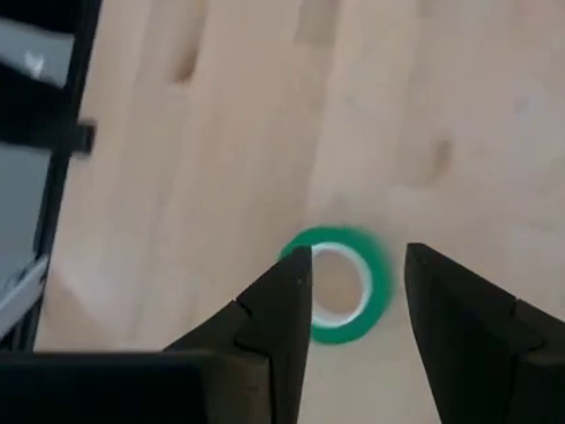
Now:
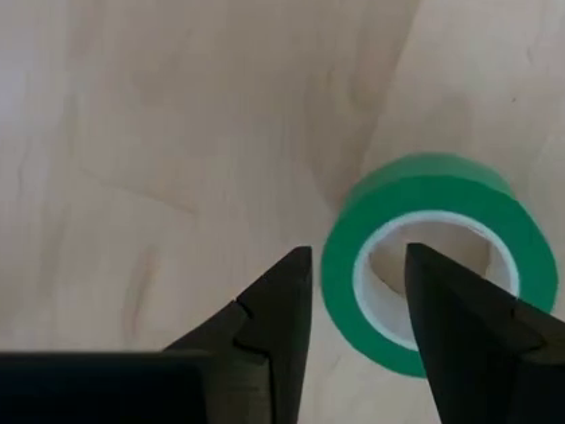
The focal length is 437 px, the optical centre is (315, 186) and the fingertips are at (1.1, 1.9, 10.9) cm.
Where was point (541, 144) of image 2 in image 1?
[383, 211]
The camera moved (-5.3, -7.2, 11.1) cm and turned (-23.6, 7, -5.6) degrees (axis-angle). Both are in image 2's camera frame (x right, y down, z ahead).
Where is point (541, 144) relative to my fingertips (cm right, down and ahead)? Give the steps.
Same point in image 1: (383, 211)
Lens distortion: small
Corrected for the turn = (383, 211) rotated by (23.6, -7, 5.6) degrees = (337, 29)
Parallax in x = 337 - 541 = -204 px
Pixels from centre = 337 - 315 = 22 px
Depth = (focal length * move right - pixels from centre * move ahead) / parallax = (437 * (-5.3) - 22 * 11.1) / (-204) = (-2316.1 - 244.2) / (-204) = -2560.3 / (-204) = 12.6 cm
Right of the camera = (x - centre x) * depth / focal length = (541 - 315) * 12.6 / 437 = 6.5 cm
Down from the camera = (y - centre y) * depth / focal length = (144 - 186) * 12.6 / 437 = -1.2 cm
From the fingertips = (right, down, depth) - fingertips = (6.5, -1.2, 12.6) - (1.1, 1.9, 10.9) = (5.4, -3.1, 1.7) cm
Would the fingertips close on that exact spot? no
